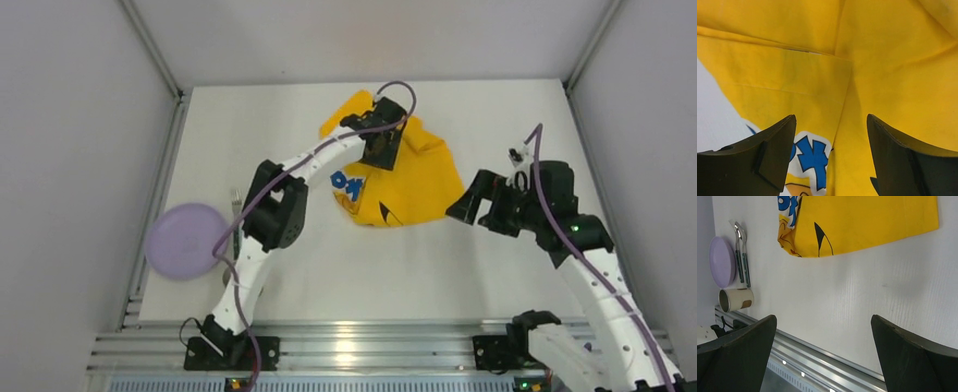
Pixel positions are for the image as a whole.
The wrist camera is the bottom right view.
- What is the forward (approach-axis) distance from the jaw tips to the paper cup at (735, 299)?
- 229 millimetres
